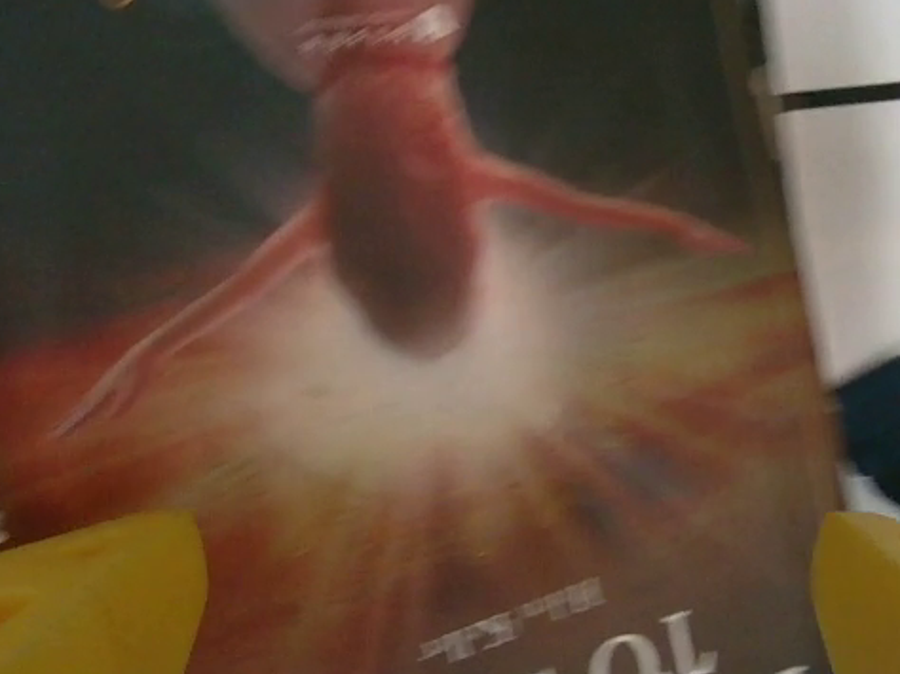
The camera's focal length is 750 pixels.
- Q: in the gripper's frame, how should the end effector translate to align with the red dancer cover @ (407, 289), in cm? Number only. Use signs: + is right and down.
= (-1.6, -1.7)
